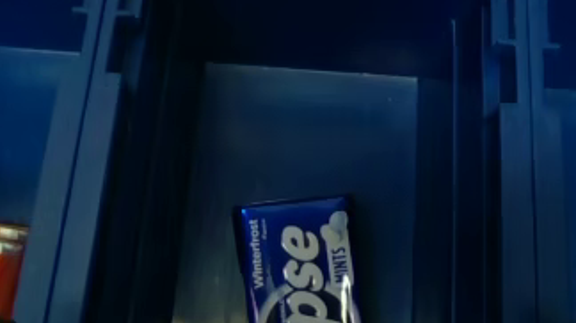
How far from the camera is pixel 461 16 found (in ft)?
0.54

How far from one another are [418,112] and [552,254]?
0.303 feet

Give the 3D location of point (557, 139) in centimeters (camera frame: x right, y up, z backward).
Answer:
(5.9, 0.5, -12.7)

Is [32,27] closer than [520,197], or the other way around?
[520,197]

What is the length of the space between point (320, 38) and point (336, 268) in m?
0.07

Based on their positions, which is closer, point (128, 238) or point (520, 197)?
point (520, 197)

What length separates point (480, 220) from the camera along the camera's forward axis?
138 mm

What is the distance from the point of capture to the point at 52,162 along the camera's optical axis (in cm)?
12.5

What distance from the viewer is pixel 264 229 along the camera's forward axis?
17.6 centimetres

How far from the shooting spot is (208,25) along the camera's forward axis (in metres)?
0.19

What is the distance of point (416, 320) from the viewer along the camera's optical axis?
0.616 ft

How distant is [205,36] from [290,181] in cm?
5.7

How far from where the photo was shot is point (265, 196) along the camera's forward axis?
7.97 inches

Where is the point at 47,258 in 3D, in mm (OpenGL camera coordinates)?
(-49, -20, -120)

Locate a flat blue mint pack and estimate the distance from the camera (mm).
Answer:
[308, 316], 169 mm

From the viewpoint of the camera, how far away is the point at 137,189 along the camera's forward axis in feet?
0.49

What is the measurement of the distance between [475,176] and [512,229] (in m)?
0.03

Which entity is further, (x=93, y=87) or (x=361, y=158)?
(x=361, y=158)
